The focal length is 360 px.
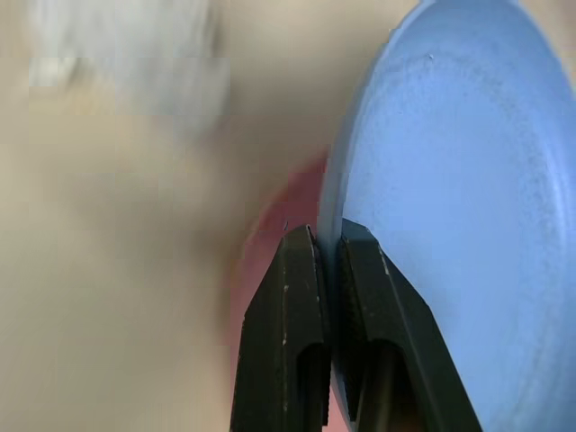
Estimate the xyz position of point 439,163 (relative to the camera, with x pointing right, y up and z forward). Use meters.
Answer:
(0.062, 0.021, 0.140)

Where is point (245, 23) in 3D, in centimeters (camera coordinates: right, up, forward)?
(-2.1, 10.4, 19.2)

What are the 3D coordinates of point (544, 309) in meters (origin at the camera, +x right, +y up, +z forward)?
(0.134, -0.048, 0.180)

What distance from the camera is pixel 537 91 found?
0.169m

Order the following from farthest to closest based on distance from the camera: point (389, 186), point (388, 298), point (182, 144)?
point (182, 144) > point (389, 186) > point (388, 298)

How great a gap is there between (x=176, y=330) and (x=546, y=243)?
19.1cm

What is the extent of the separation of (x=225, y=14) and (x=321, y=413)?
7.47 inches

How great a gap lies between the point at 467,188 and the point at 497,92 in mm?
50

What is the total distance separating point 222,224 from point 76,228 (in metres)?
0.061

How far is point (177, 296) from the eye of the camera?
0.156 metres

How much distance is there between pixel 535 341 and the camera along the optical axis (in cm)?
17.4

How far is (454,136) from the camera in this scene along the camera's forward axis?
14.7 cm

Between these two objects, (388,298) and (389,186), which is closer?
(388,298)

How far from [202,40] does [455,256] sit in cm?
15.3

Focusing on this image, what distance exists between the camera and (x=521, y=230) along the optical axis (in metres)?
0.176

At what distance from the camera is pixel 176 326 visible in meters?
0.154

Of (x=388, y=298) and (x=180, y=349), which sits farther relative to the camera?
(x=180, y=349)

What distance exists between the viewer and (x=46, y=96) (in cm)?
13.7

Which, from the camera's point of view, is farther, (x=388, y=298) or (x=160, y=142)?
(x=160, y=142)

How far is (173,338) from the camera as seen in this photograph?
0.153 meters

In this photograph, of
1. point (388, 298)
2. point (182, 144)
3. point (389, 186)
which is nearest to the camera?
point (388, 298)

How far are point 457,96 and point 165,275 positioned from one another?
146mm

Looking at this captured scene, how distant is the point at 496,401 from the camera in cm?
15.6
